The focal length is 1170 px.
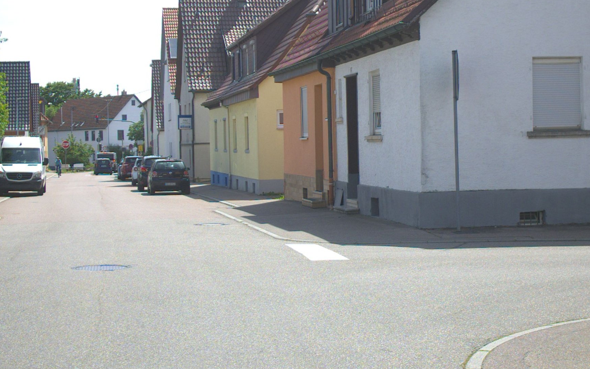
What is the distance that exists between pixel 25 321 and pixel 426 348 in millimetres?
3733

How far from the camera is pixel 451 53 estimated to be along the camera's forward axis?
2133 cm

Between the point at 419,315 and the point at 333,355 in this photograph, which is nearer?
the point at 333,355

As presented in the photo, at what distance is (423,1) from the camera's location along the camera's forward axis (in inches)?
897

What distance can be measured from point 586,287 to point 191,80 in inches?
2363

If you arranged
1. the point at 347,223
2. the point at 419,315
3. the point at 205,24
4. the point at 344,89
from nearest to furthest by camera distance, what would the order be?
the point at 419,315 < the point at 347,223 < the point at 344,89 < the point at 205,24

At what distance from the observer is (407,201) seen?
22915mm

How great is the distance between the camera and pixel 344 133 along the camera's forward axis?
28.5 m

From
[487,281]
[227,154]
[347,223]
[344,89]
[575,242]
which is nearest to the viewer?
[487,281]

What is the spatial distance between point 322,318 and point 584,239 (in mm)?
9700

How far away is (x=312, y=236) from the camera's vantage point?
21.1m

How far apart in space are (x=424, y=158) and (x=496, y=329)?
11477 mm

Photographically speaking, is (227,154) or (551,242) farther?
(227,154)

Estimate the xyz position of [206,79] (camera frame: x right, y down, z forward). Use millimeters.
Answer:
(-4900, -5713, 64107)

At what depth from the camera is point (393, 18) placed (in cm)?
2432

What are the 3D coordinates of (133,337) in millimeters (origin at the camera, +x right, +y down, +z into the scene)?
(-1360, 1279, 9852)

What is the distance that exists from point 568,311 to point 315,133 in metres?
21.5

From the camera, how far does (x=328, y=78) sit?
3033cm

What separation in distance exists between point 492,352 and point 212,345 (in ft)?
7.42

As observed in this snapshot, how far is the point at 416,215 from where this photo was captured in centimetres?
2231

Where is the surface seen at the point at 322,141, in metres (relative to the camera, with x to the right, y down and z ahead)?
(0.75, -1.16, 31.30)

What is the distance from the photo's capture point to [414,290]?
503 inches

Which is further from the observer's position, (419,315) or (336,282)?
(336,282)
